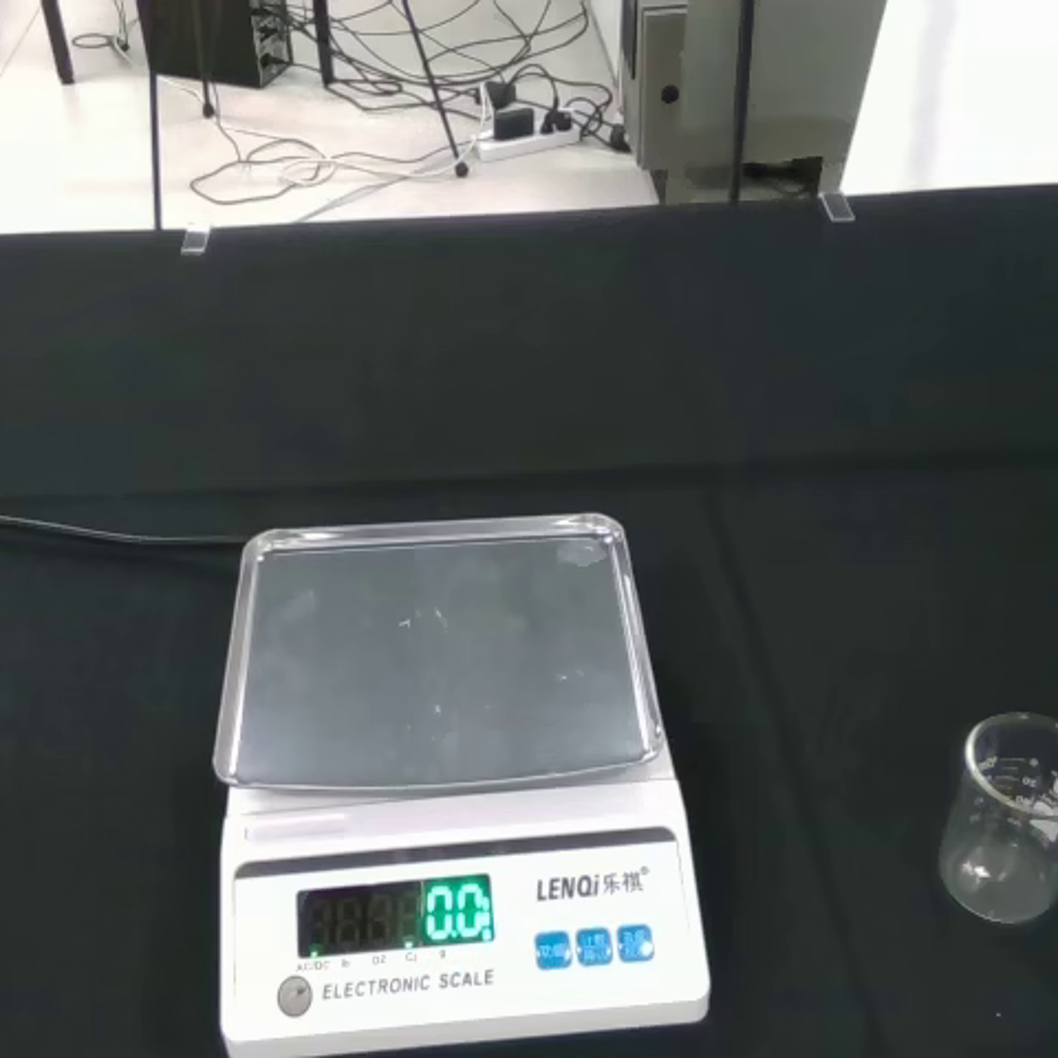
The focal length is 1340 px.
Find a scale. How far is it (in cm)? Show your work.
Location: (457, 843)
Opposite edges: (228, 797), (673, 772)
Size in the image = sqrt((673 - 228)^2 + (797 - 772)^2) = 446 px
Real size ≈ 18.3 cm
Distance = focal length * real size / size in the image = 1340 * 18.3 / 446 = 55.0 cm
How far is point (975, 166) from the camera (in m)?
1.944
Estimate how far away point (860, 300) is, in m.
0.944
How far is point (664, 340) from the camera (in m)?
0.910
